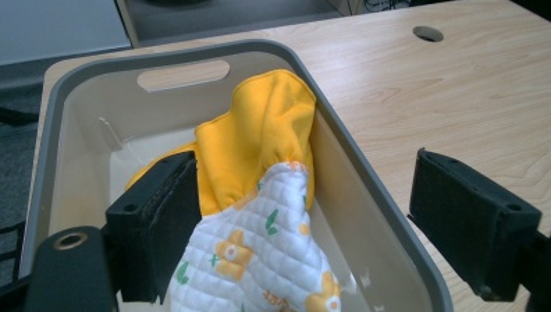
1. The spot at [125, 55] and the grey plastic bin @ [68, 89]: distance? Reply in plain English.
Estimated: 7 inches.
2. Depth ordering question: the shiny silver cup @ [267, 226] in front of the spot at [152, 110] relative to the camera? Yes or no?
There isn't a shiny silver cup in this view.
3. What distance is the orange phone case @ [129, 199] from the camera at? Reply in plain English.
I can't see the orange phone case here.
